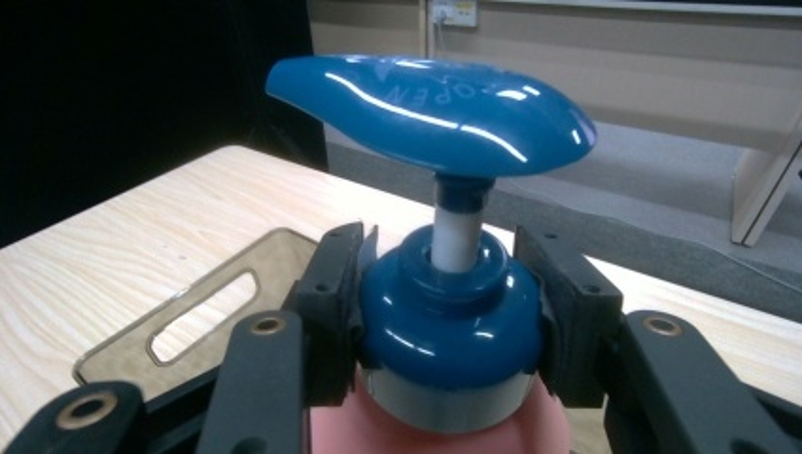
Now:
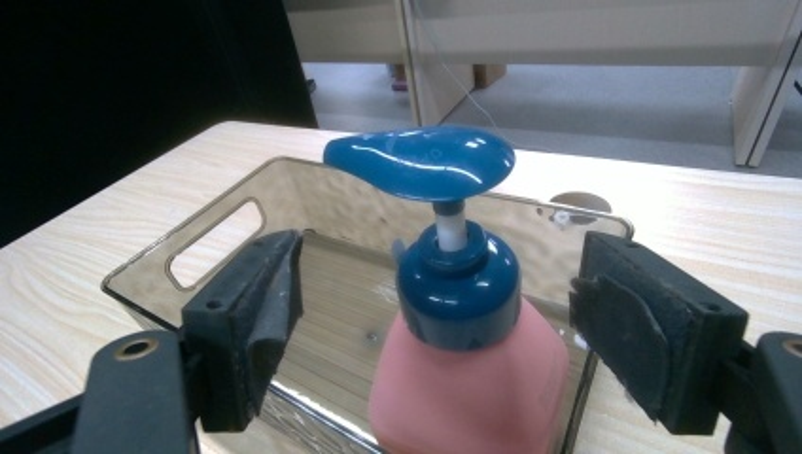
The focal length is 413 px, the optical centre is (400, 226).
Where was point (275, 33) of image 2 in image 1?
[296, 45]
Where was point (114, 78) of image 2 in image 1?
[127, 71]
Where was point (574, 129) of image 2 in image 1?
[578, 179]
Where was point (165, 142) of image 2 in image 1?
[169, 140]
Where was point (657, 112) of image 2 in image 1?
[661, 175]
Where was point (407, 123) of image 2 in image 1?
hidden
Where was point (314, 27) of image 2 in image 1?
[335, 43]
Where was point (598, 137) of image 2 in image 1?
[601, 191]
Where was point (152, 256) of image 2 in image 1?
[133, 333]
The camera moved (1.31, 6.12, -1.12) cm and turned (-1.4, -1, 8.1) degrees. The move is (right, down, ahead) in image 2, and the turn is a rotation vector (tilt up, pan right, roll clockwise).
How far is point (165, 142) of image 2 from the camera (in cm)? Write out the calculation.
In image 1: (169, 140)
Lens distortion: small
With the camera's turn undone = (169, 140) rotated by (1.4, 1, -8.1) degrees = (167, 163)
Parallax in y = 163 − 142 = 21 px
Pixels from centre = 163 − 226 = -63 px
Depth = (focal length × move down − pixels from centre × move ahead) ÷ parallax = (413 × 6.12 − (-63) × (-1.12)) ÷ 21 = (2527.56 − 70.56) ÷ 21 = 2457 ÷ 21 = 117.0 cm
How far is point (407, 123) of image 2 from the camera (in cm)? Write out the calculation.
In image 1: hidden, so can't triangulate
Estimated depth ≈ 197.1 cm
